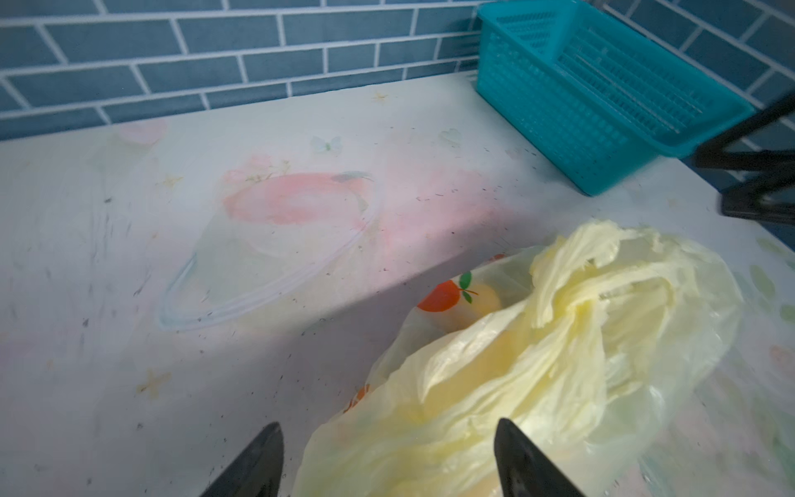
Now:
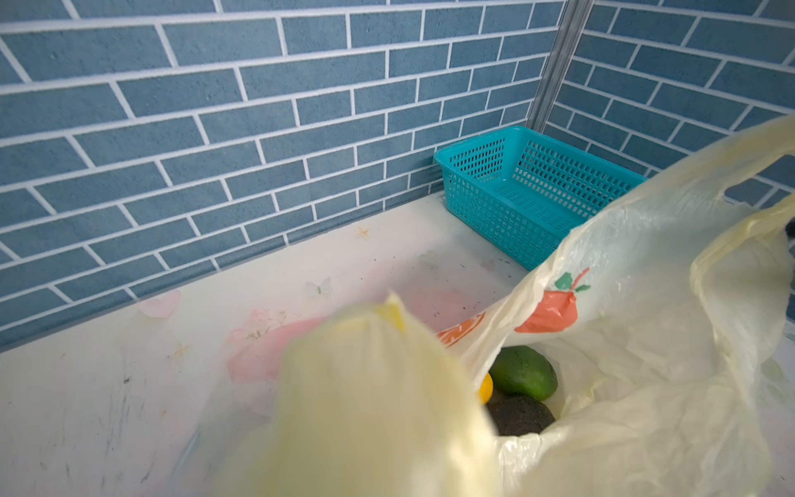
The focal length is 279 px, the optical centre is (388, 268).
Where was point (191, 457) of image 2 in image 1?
[187, 279]
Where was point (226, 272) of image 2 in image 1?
[219, 111]
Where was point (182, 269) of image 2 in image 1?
[165, 98]
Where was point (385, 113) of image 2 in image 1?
out of view
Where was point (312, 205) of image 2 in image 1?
[324, 49]
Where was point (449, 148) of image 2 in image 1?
[494, 5]
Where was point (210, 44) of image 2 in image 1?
out of view
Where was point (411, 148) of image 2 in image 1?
[449, 2]
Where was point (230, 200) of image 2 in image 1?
[226, 10]
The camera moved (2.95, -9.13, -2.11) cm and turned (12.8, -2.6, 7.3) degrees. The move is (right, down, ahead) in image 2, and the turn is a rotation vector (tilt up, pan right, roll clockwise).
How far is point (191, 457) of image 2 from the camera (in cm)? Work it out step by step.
Match in image 1: (187, 279)
Lens distortion: small, but non-square pixels can throw off triangulation
Depth by eye ≈ 29.9 cm
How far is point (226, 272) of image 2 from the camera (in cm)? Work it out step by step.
Match in image 1: (219, 111)
Lens distortion: small, but non-square pixels can throw off triangulation
Depth by eye ≈ 46.3 cm
